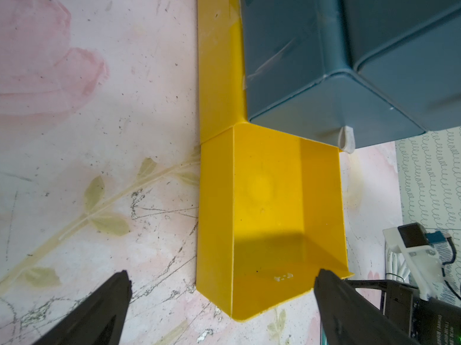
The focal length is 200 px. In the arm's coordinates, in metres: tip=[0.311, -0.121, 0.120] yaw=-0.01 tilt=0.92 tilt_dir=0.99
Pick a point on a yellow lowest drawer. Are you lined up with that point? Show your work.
Yellow lowest drawer: at (271, 233)
Spot straight below the gripper: (156, 258)
Offset right in the picture ≈ 0.147 m
Offset up in the picture ≈ 0.017 m
Picture right, in the arm's axes = (cos(yaw), sin(yaw)) = (cos(-0.01), sin(-0.01)) = (1.000, -0.010)
Picture up, in the arm's axes = (-sin(yaw), cos(yaw)) = (0.010, 1.000)
Move = offset right × picture right + offset up × picture up = 0.147 × (1.000, -0.010) + 0.017 × (0.010, 1.000) = (0.147, 0.016) m
Target = tip + move = (0.311, -0.121) + (0.147, 0.016) = (0.458, -0.105) m
Length of the move = √(0.147² + 0.016²) = 0.148 m
Lined up (within 0.02 m)? 0.148 ≥ 0.02, so no
